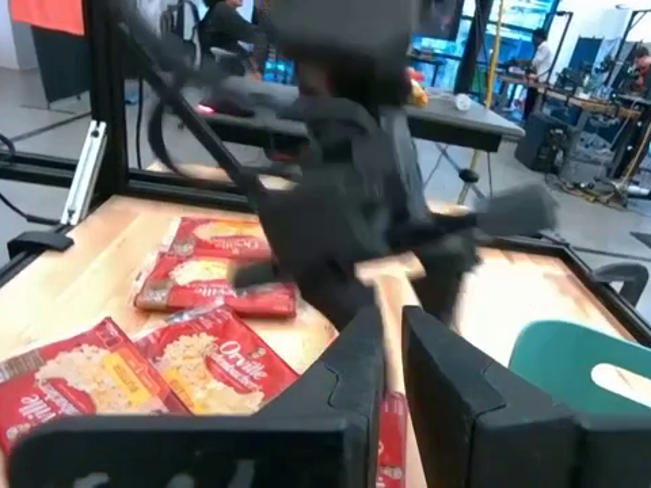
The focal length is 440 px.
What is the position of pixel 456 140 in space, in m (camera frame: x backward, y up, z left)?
(-0.968, 0.233, -0.295)

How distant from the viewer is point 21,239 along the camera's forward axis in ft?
1.70

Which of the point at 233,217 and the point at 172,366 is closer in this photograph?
the point at 172,366

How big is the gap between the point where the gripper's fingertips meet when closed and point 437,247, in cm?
11.6

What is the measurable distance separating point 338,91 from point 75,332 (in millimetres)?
321

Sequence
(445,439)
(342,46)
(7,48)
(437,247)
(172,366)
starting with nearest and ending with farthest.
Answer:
1. (445,439)
2. (342,46)
3. (437,247)
4. (172,366)
5. (7,48)

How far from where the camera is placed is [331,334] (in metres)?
0.46

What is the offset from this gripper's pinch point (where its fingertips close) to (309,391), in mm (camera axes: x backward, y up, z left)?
(44, -3, 20)

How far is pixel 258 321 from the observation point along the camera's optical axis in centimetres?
45.7

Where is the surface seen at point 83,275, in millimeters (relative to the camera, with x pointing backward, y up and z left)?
(-483, -34, 258)

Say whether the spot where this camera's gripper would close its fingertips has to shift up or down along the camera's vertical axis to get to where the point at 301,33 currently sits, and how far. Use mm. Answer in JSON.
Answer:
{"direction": "up", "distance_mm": 99}

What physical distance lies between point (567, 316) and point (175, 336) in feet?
1.57

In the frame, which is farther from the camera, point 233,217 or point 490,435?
point 233,217

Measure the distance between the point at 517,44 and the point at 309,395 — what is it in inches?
213.00

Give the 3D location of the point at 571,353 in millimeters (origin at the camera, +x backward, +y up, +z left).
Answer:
(-315, -82, -184)

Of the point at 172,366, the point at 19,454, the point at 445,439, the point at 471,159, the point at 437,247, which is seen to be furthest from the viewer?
the point at 471,159

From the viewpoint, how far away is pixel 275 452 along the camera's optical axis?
1.33 inches

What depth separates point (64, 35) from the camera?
3.54m

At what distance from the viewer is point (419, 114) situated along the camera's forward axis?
94.2 centimetres

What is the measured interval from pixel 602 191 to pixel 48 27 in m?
4.93

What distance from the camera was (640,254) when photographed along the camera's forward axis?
2956mm

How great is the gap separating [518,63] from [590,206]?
187.1 centimetres

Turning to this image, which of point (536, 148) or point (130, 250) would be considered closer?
point (130, 250)

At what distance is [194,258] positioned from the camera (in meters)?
0.52

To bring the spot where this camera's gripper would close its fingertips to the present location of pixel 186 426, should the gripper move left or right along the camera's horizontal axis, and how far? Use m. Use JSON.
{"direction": "left", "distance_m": 0.028}

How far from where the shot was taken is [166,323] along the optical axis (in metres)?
0.42

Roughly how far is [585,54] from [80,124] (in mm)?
4698
